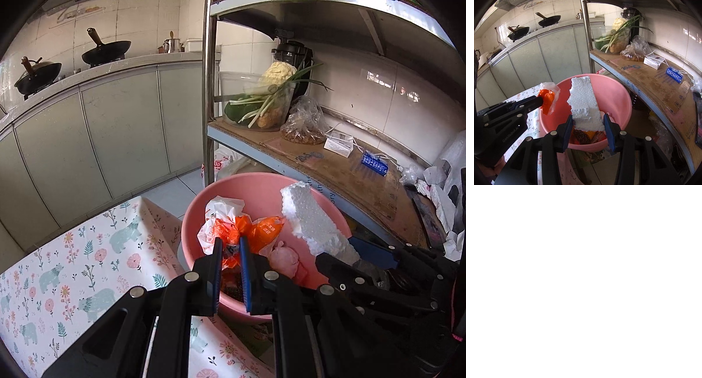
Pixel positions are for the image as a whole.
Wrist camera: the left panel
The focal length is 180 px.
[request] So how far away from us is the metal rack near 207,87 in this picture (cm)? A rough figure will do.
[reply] 44 centimeters
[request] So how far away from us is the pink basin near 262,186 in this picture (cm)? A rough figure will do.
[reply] 30 centimeters
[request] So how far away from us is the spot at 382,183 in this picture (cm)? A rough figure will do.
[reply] 29 centimeters
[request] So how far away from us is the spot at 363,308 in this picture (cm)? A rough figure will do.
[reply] 6 centimeters
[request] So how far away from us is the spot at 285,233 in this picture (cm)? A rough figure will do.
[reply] 34 centimeters
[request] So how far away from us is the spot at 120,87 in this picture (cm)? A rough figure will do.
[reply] 59 centimeters
